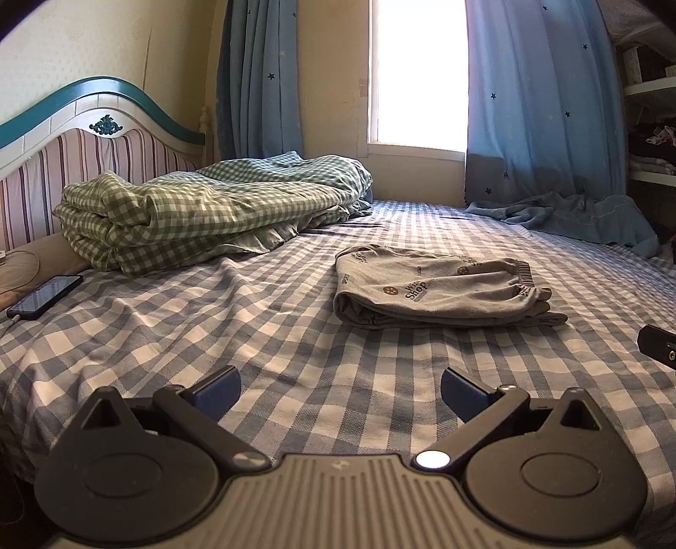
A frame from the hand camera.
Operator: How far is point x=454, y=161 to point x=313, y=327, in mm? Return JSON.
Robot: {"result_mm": 1354}
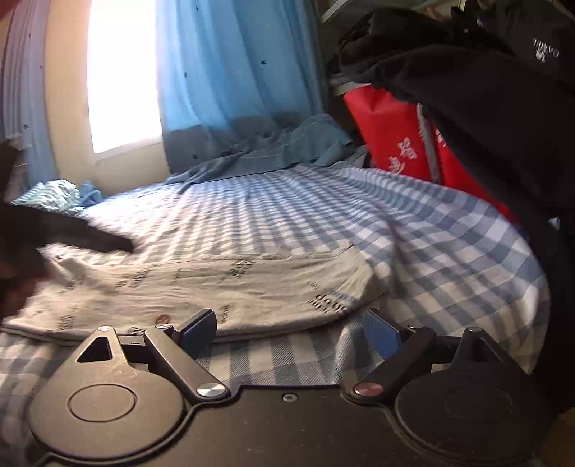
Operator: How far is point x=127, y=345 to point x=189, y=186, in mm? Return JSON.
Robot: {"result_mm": 1038}
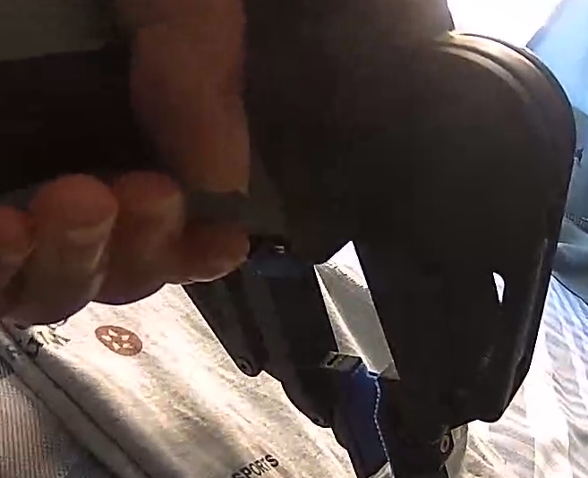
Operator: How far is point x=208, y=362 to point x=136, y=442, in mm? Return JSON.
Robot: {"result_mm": 65}
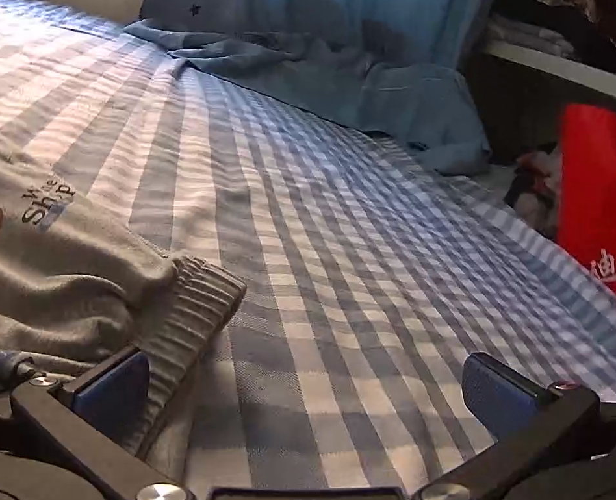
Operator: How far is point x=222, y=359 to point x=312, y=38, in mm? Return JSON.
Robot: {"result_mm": 1251}
